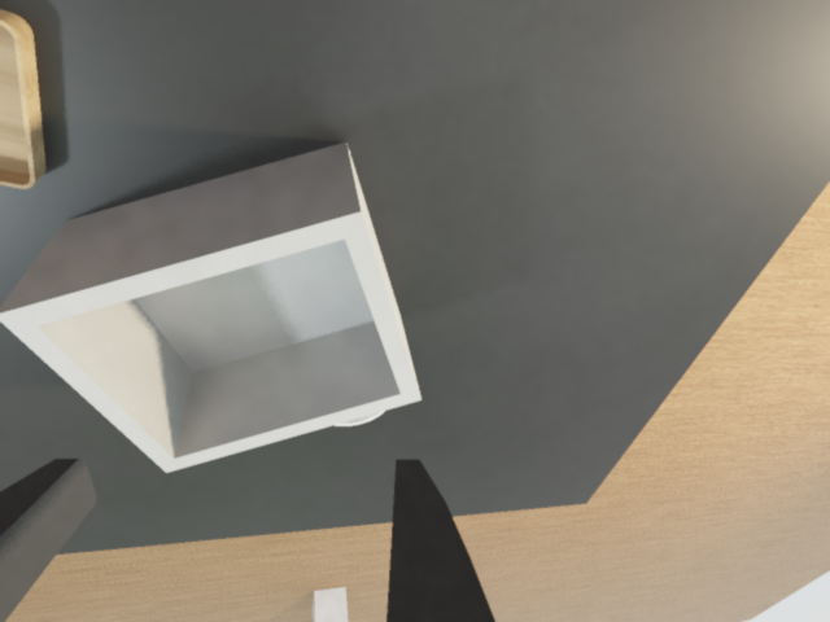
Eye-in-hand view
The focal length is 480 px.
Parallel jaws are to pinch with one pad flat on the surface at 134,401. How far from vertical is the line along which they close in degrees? 90
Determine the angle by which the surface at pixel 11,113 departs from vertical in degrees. 90
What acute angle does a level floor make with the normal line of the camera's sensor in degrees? 49
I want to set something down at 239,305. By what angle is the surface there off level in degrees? 0
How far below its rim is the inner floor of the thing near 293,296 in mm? 57
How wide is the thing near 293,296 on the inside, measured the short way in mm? 91
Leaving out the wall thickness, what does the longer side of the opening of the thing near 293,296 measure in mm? 113
